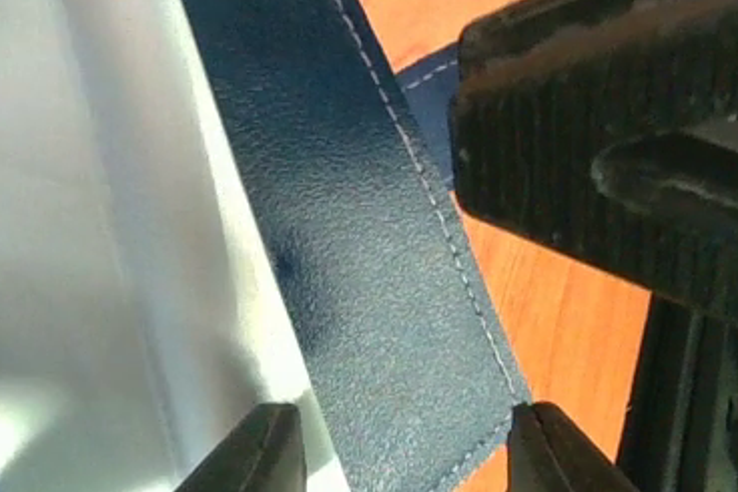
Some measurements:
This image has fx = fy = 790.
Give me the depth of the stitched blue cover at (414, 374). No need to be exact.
About 0.12 m

